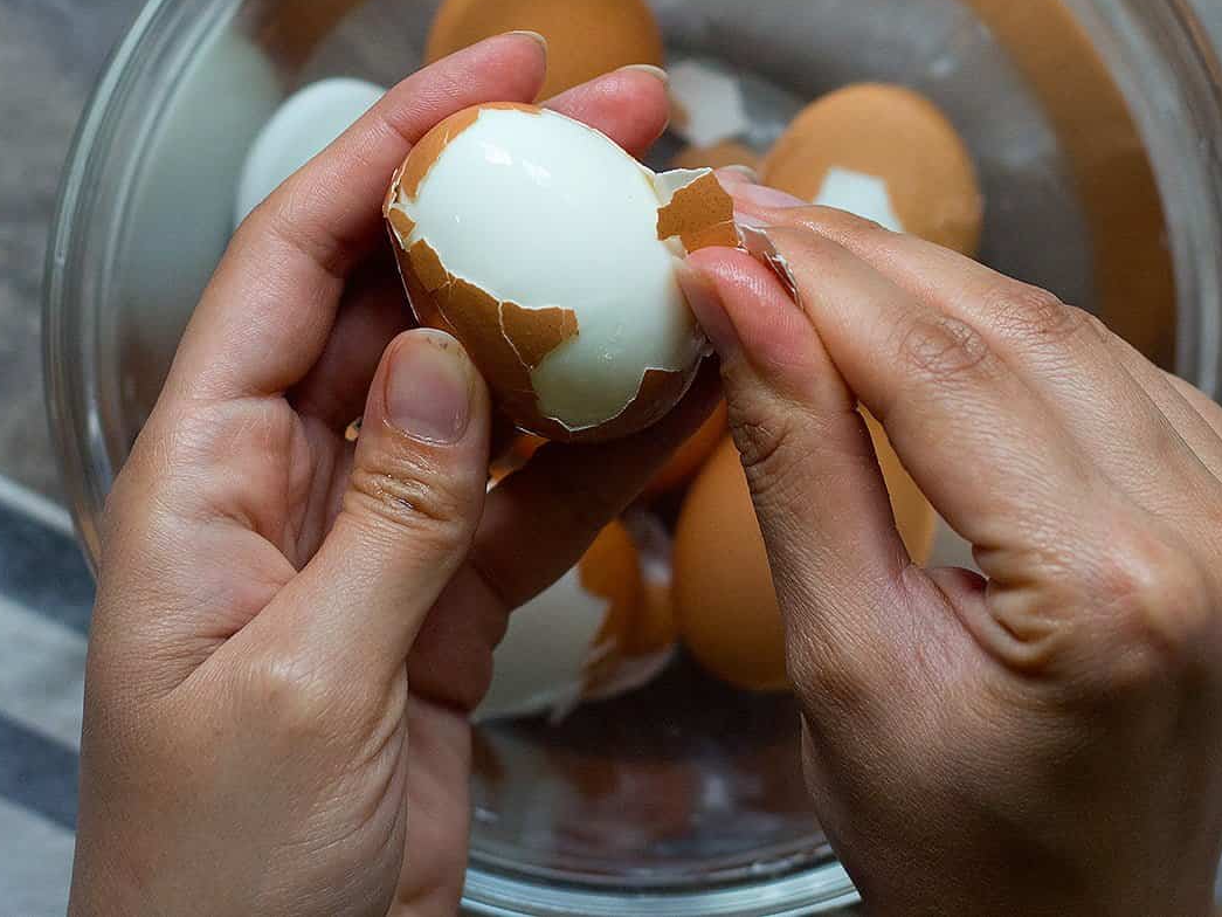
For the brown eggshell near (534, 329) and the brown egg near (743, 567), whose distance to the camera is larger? The brown egg
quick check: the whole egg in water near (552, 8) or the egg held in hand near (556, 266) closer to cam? The egg held in hand
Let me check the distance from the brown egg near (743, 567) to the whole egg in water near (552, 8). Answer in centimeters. 11.2 cm
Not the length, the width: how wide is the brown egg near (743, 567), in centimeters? 4.2 cm
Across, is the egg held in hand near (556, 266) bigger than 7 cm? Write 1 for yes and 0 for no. 0
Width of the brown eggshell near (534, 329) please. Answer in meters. 0.044 m
